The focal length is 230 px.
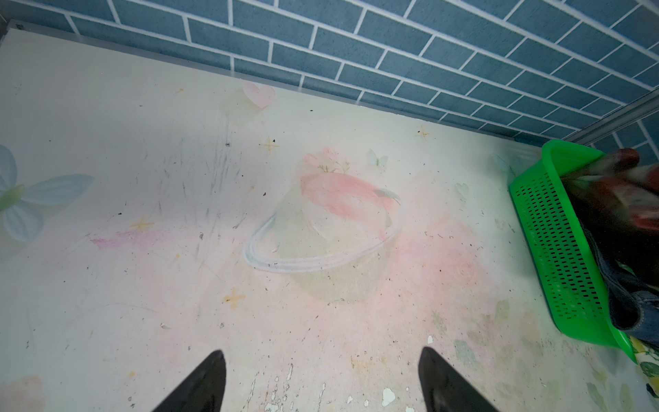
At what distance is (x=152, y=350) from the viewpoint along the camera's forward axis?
0.791ft

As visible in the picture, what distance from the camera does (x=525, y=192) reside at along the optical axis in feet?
1.55

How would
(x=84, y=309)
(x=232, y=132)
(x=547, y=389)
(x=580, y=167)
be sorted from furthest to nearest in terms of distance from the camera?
1. (x=580, y=167)
2. (x=547, y=389)
3. (x=232, y=132)
4. (x=84, y=309)

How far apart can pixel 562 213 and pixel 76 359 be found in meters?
0.69

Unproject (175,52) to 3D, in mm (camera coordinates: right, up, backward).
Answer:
(-235, 255, -372)

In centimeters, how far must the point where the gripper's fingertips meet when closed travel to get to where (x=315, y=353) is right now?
22.2

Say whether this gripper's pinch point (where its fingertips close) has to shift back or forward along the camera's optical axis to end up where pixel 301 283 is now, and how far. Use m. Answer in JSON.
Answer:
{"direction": "forward", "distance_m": 0.218}

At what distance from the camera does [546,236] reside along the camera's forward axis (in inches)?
16.94

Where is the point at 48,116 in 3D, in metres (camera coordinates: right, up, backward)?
(-0.328, 0.119, -0.277)

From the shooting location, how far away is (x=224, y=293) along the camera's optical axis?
279 millimetres

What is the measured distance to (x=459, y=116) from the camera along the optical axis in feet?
1.80

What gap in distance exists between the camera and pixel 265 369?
10.55 inches

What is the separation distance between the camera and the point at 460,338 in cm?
36.4

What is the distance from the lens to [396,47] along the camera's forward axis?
383 mm

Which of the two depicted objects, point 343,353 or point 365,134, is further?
point 365,134

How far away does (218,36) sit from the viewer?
1.176 feet

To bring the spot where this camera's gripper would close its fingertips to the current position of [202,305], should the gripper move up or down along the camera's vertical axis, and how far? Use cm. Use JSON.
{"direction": "down", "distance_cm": 3.9}

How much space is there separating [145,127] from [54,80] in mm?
113

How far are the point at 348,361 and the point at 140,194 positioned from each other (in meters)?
0.33

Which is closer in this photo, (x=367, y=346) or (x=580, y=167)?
(x=367, y=346)

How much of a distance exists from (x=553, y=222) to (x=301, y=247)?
45.6cm

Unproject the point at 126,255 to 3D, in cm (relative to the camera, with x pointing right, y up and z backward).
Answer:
(-22.0, -3.5, -26.0)

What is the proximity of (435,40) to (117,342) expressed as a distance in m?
0.57

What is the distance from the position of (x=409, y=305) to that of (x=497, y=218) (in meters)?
0.30

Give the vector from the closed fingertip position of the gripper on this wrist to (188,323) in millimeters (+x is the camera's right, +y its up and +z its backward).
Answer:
(-148, -55, -164)

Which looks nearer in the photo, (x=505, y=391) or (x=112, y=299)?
(x=112, y=299)

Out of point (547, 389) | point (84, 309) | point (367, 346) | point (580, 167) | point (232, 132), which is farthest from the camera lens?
point (580, 167)
